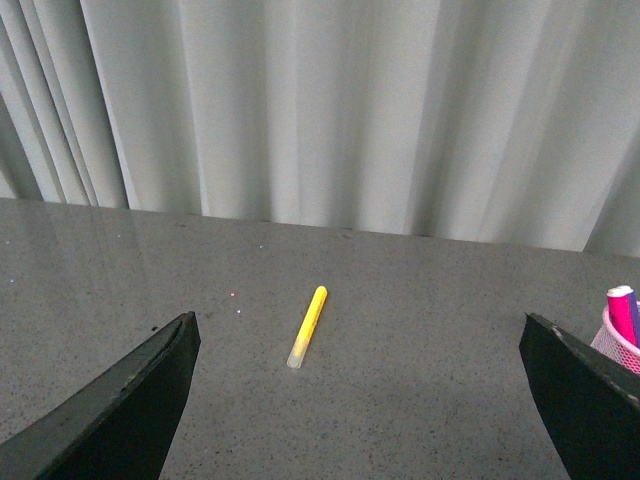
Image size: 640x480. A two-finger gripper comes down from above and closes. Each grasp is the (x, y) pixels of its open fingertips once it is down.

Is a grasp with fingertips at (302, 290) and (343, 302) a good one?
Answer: Yes

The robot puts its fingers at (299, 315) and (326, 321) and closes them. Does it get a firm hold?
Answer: Yes

